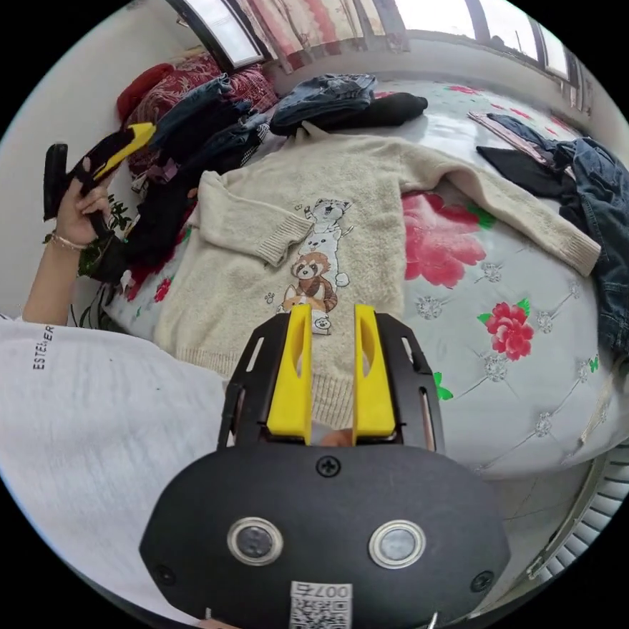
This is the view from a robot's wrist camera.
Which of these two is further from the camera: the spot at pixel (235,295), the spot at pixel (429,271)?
The spot at pixel (235,295)

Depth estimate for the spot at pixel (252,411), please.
About 2.5 inches

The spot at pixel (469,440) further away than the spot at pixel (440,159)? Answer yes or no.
No

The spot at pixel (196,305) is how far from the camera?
About 13.4 inches

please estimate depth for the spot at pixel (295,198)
About 14.9 inches

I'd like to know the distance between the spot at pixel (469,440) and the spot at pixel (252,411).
About 9.8 inches

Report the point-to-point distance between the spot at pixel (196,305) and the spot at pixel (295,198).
About 11.5 inches

